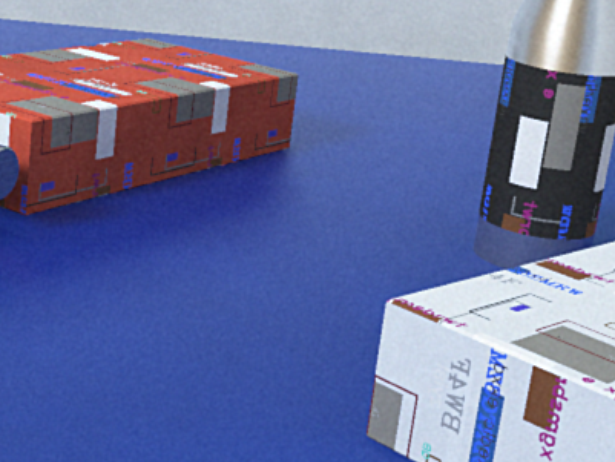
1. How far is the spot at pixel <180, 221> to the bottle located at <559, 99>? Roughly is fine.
about 15cm
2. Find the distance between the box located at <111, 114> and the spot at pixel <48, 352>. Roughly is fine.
about 17cm
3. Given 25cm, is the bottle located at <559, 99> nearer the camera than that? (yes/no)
no
